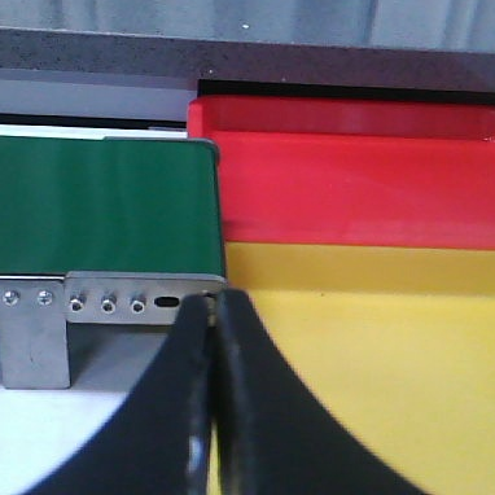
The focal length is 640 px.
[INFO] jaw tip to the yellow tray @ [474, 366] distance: 290 millimeters
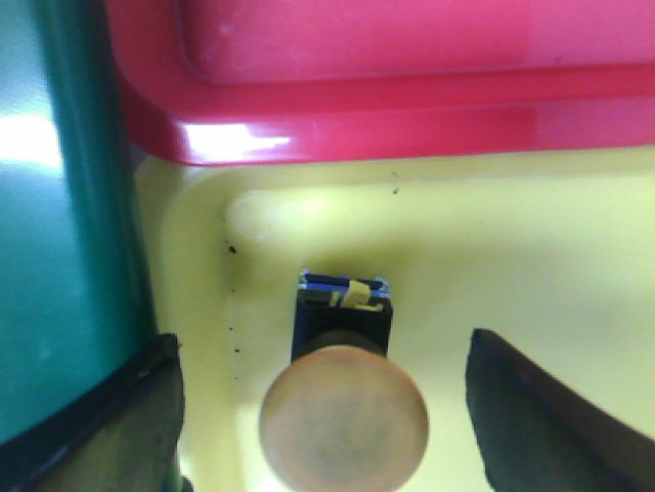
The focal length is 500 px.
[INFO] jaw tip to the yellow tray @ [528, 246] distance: 102 millimeters
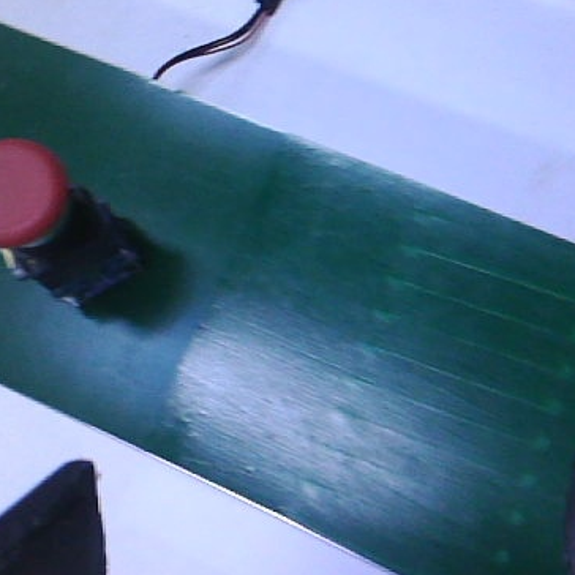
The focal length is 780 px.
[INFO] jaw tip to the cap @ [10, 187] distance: 198 millimeters
